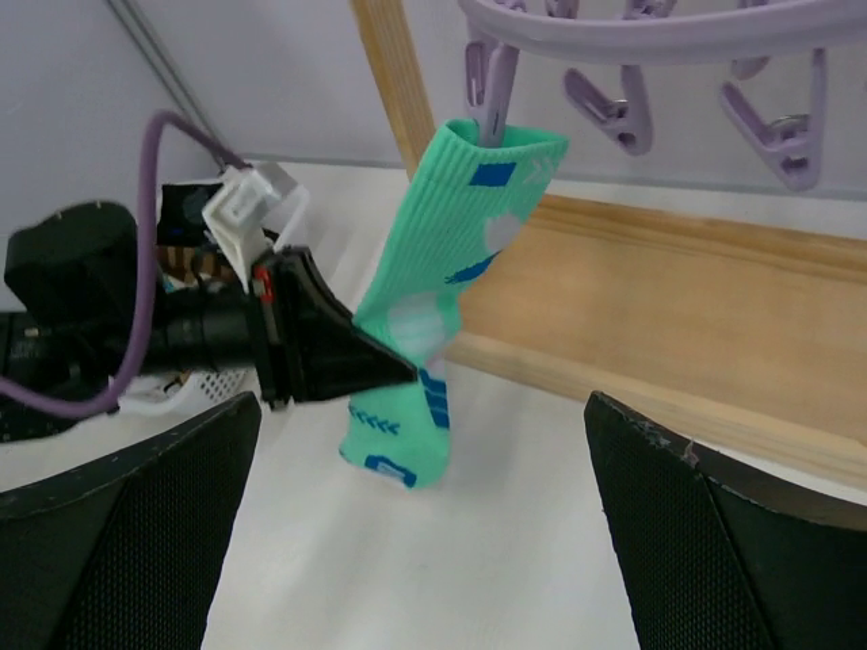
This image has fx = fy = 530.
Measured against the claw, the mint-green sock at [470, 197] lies right.
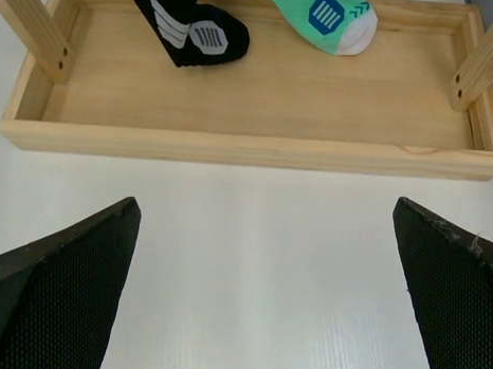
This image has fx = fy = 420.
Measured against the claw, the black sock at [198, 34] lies left.
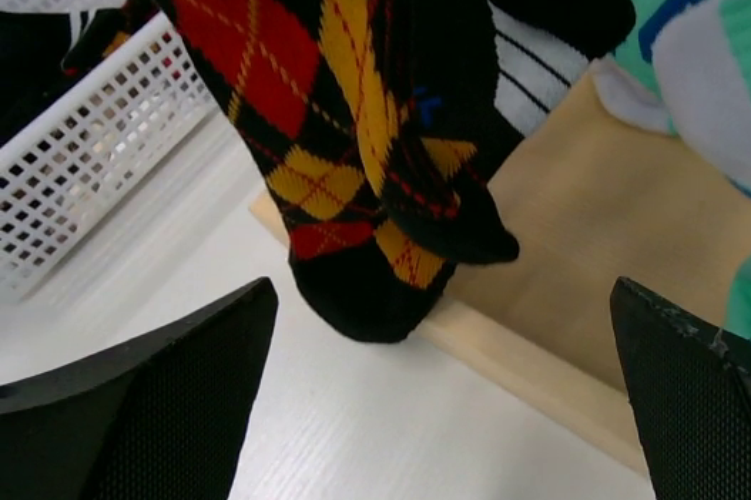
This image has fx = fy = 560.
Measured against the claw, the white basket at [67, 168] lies left.
